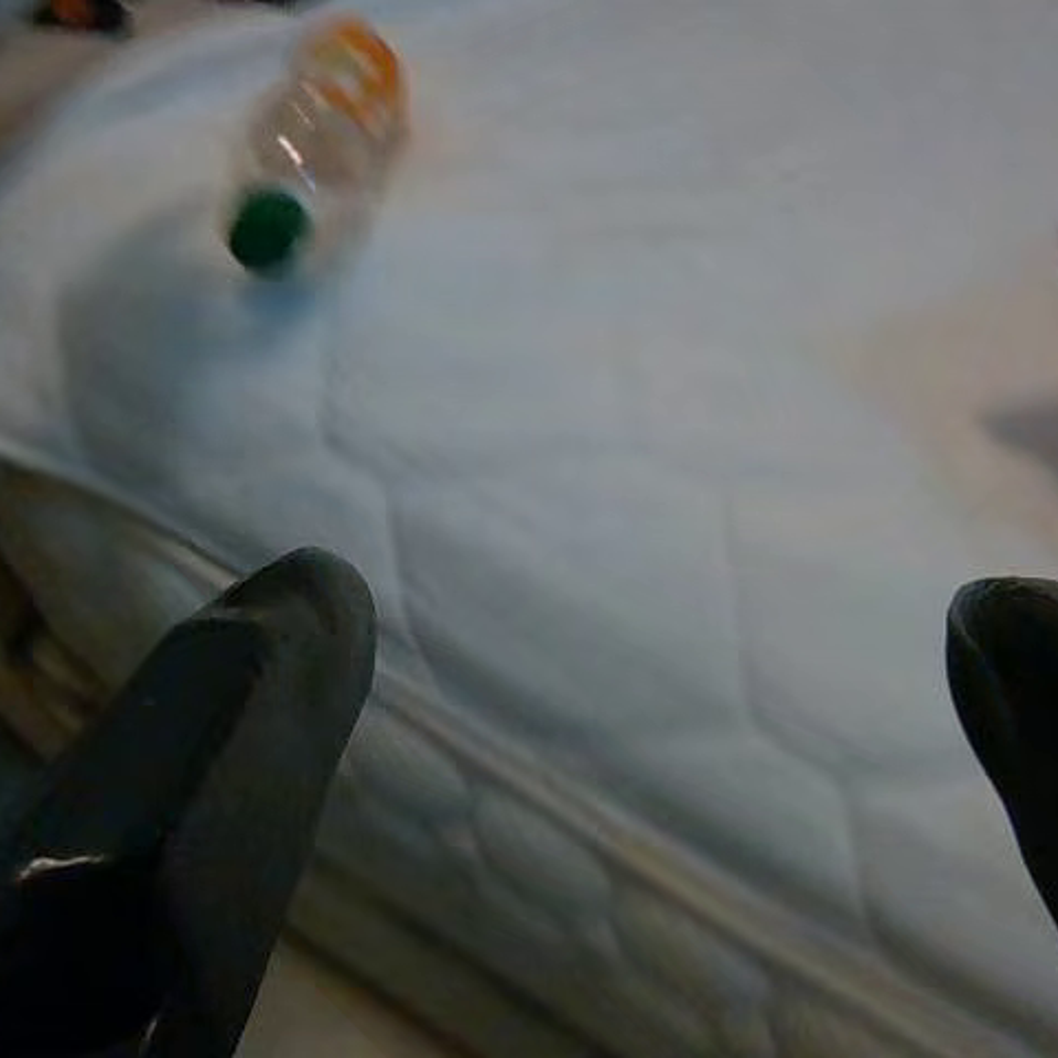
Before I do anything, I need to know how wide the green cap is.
Approximately 0.028 metres.
